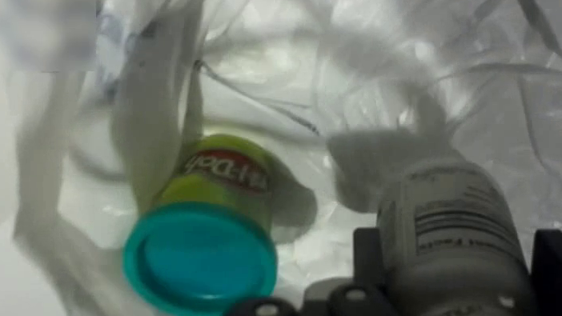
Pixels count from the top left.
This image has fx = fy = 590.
is the teal-lidded cup @ x=201, y=258 thinner than 3 inches across
(Y/N)
=> Y
Which is farther out, the small white bottle @ x=443, y=213 or the teal-lidded cup @ x=201, y=258? Reply in plain English.
=> My answer is the teal-lidded cup.
What does the teal-lidded cup @ x=201, y=258 measure lengthwise? Reply in plain English.
=> close to 2.5 inches
